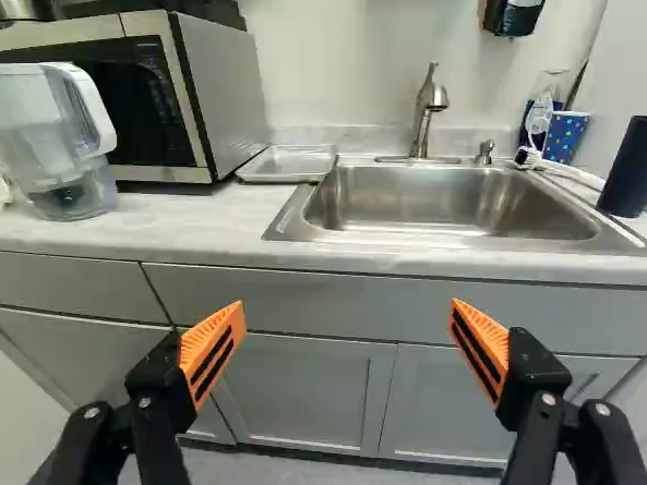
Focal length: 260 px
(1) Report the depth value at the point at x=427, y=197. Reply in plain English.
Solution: The estimated depth of the point at x=427, y=197 from the camera is 77.4 cm.
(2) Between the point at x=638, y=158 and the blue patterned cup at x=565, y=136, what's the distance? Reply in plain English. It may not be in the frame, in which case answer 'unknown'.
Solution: Measured in 3D, the distance from the point at x=638, y=158 to the blue patterned cup at x=565, y=136 is 27.8 cm.
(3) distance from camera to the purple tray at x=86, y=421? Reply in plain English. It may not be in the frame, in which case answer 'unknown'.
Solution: unknown
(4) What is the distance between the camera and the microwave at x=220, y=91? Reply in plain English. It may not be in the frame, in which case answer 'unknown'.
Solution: Seen from the camera, the microwave at x=220, y=91 lies at a depth of 55.7 cm.
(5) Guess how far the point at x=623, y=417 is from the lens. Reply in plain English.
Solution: The image puts the point at x=623, y=417 at a depth of 8.3 cm.
